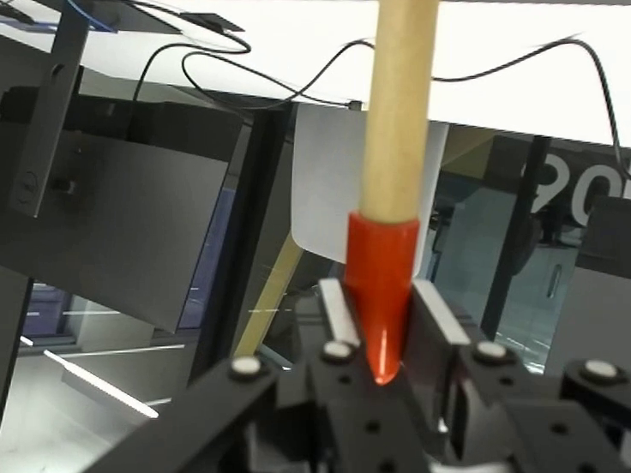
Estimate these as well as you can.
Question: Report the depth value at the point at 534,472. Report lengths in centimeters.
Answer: Approx. 10 cm

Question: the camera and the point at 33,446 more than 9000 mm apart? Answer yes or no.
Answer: No

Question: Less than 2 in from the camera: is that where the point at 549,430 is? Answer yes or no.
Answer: No

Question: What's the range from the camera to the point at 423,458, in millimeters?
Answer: Approx. 92 mm

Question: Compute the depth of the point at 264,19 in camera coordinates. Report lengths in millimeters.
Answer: Approx. 891 mm

